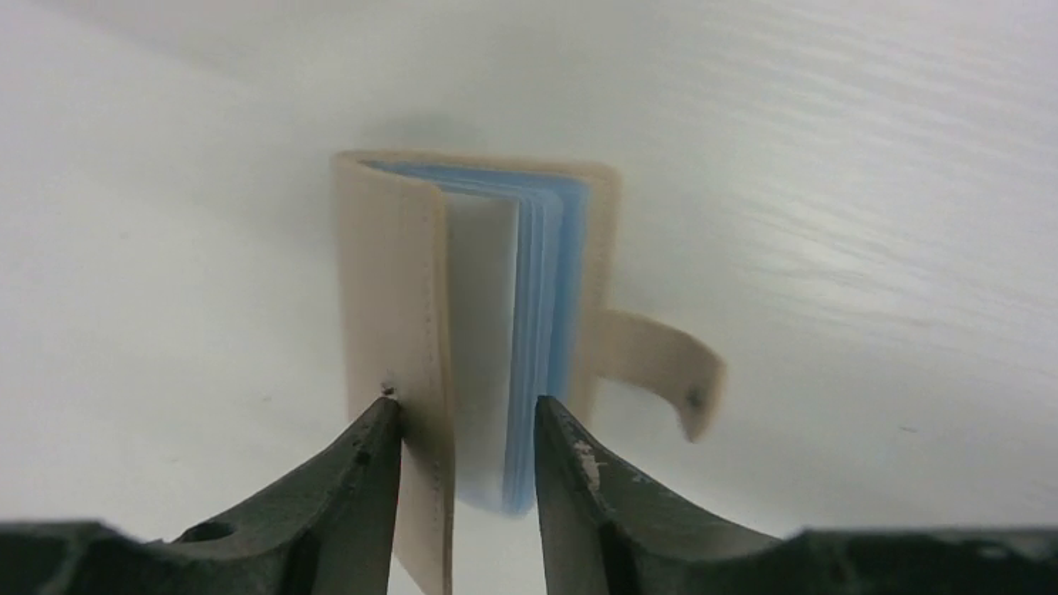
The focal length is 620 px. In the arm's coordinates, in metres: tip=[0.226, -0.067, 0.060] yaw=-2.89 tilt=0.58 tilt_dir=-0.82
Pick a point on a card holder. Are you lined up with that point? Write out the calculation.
Card holder: at (508, 308)
Where the gripper would land: (466, 408)
Offset right in the image ≈ 0.005 m
Offset up in the image ≈ 0.019 m
Image right, in the arm's axes = (cos(yaw), sin(yaw)) = (cos(-2.89), sin(-2.89)) = (-0.969, -0.249)
Image up, in the arm's axes = (-sin(yaw), cos(yaw)) = (0.249, -0.969)
Move = offset right × image right + offset up × image up = 0.005 × (-0.969, -0.249) + 0.019 × (0.249, -0.969) = (0.000, -0.020) m
Goal = tip + move = (0.226, -0.067) + (0.000, -0.020) = (0.226, -0.087) m
Length of the move = √(0.000² + (-0.020)²) = 0.02000 m
Lined up (within 0.02 m)? 0.02000 ≥ 0.02, so no
